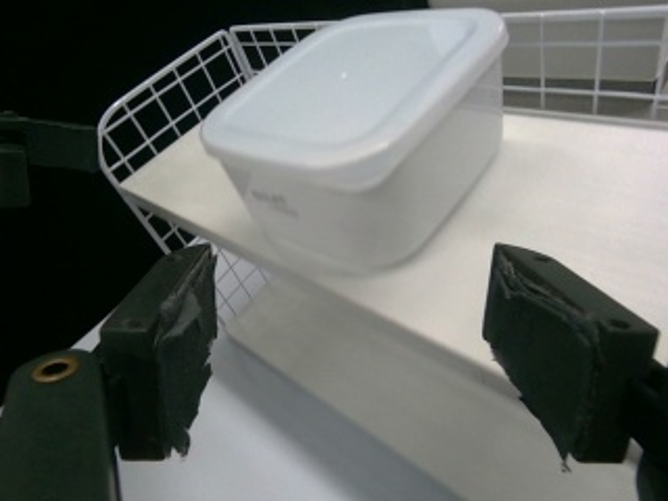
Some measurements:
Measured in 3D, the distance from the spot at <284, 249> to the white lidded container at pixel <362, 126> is 82 mm.
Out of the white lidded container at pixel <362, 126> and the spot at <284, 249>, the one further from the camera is the spot at <284, 249>.
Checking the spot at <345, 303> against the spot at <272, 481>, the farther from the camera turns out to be the spot at <272, 481>.
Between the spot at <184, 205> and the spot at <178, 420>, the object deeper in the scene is the spot at <184, 205>.
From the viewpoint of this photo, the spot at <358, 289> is 198 mm away.
